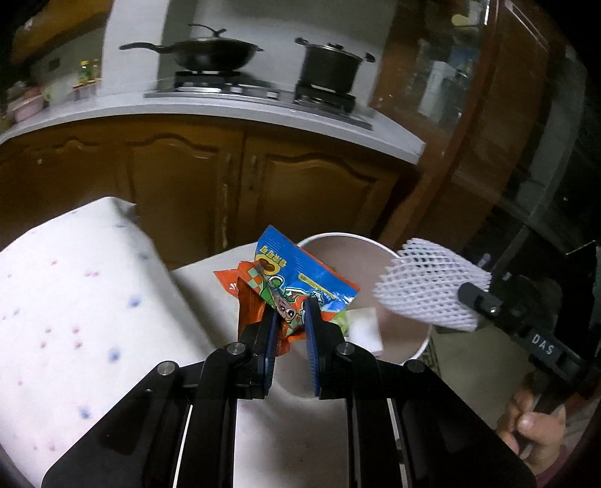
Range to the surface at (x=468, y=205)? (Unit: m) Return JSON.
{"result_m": 0.520}
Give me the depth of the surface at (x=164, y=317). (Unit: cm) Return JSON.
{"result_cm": 20.4}
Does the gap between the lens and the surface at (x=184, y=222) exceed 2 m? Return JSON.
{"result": false}
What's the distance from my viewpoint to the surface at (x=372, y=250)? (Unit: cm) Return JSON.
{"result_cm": 33.8}
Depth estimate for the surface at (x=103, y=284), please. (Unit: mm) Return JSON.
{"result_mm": 202}
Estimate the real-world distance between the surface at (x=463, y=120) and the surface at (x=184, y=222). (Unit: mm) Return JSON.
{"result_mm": 894}
